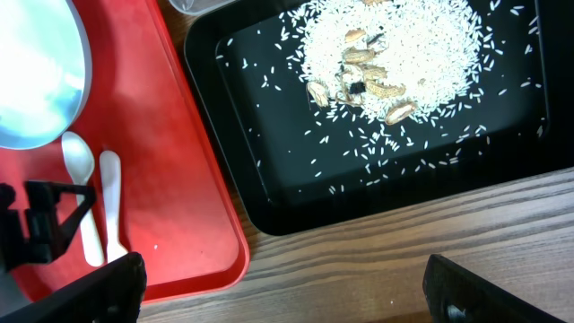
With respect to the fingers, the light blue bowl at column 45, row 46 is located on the left.
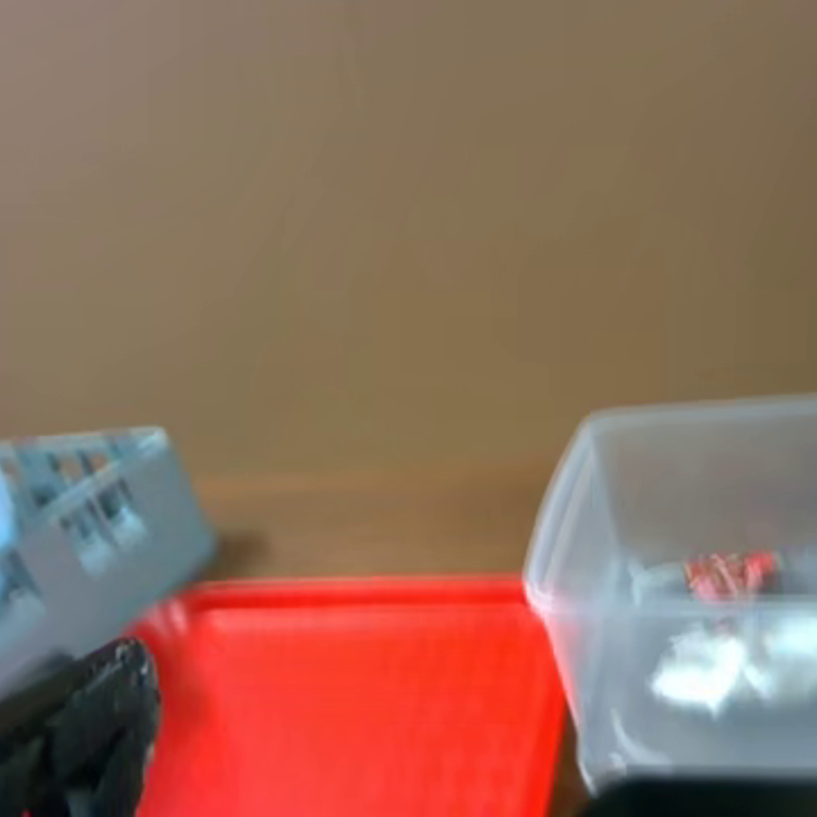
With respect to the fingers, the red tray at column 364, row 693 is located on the left.
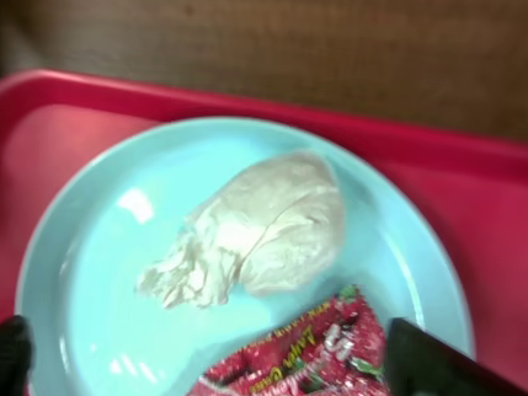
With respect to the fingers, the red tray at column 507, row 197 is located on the right.
